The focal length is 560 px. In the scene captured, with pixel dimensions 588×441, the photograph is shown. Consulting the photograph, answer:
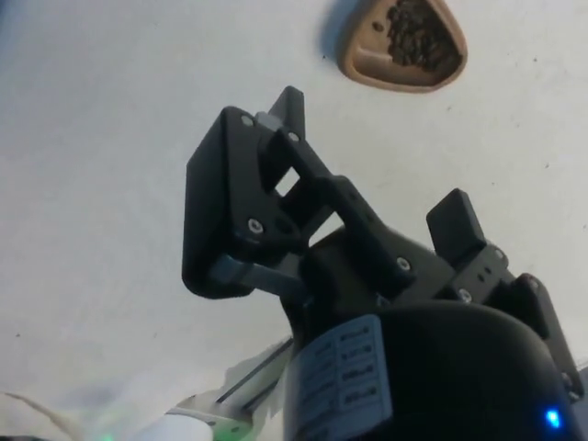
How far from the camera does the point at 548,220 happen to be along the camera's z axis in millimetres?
558

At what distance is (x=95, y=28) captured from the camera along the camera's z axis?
0.36m

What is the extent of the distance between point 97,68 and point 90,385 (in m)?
0.40

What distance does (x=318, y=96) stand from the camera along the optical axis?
1.381ft

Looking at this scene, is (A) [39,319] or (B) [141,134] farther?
(A) [39,319]

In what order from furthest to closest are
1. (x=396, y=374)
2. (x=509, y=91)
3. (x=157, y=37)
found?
(x=509, y=91) > (x=157, y=37) > (x=396, y=374)

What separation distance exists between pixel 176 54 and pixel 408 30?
0.521 feet

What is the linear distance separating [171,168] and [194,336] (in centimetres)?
23.0

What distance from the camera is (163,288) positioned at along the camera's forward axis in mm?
548

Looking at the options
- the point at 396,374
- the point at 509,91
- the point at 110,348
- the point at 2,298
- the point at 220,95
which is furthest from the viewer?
the point at 110,348

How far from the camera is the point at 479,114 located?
0.45 m

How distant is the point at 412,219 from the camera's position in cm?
52.9

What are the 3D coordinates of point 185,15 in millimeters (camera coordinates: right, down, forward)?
(-72, -139, 364)

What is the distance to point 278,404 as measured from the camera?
718mm

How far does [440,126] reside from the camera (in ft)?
1.50

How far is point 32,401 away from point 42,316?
0.509 feet

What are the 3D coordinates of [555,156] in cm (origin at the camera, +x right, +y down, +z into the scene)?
(23.0, -6.5, 49.9)

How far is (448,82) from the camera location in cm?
40.6

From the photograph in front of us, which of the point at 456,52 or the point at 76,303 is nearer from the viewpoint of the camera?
the point at 456,52

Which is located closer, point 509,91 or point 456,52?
point 456,52

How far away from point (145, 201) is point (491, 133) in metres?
0.29

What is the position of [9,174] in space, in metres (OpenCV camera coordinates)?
(-0.218, -0.043, 0.430)

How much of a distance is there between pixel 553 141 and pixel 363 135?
171 mm
